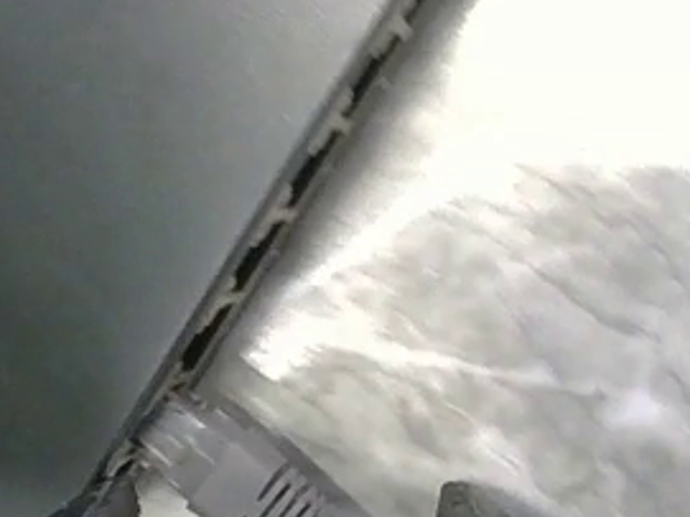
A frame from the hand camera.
Query: distance from camera to the spot at pixel x=655, y=431? Roughly is fine.
Result: 0.14 meters
Query: Could you estimate how far the spot at pixel x=220, y=294 is from the camera? Roughly is fine.
Result: 0.14 meters
Query: What's the range from the camera to the spot at pixel x=304, y=457? Roughly is fine.
Result: 0.16 meters
Query: How much distance separates the camera from the spot at pixel x=431, y=11? Roughly is fine.
Result: 0.15 meters
Query: How far off is the spot at pixel x=304, y=457 from the spot at pixel x=431, y=11? Roughly is fine.
Result: 0.07 meters
Query: More than 0.097 meters between the camera and the spot at pixel x=398, y=398? Yes or no?
Result: Yes
Query: What distance is the spot at pixel x=154, y=283 from the camera at? Roughly is fine.
Result: 0.14 meters
